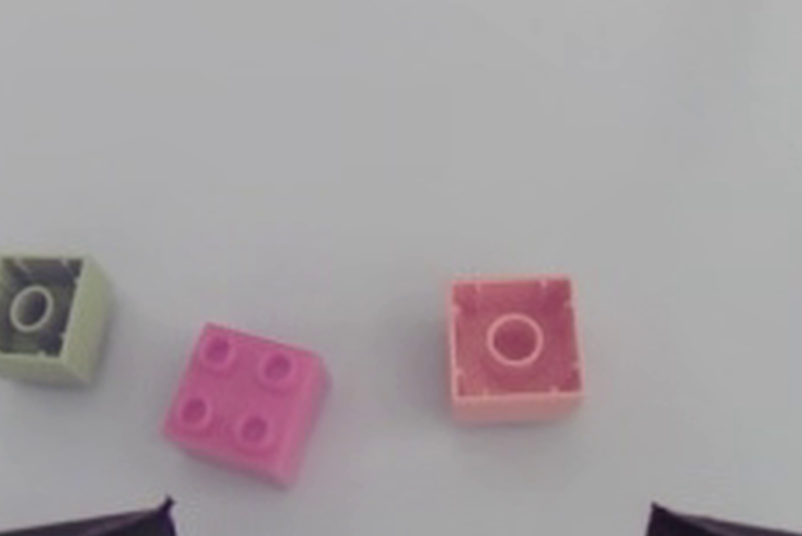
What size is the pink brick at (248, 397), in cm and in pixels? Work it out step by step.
True span ≈ 3.1 cm
Edges: (225, 464), (268, 342)
Span in the image = sqrt((268 - 225)^2 + (464 - 342)^2) = 129 px
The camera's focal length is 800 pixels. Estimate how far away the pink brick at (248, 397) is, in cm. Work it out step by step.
Distance from the camera = focal length * true span / span in the image = 800 * 3.1 / 129 = 19.2 cm
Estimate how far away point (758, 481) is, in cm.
19.3
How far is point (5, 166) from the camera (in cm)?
24.3
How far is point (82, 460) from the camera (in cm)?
20.3
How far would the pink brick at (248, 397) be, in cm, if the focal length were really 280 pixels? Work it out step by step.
Distance from the camera = focal length * true span / span in the image = 280 * 3.1 / 129 = 6.7 cm
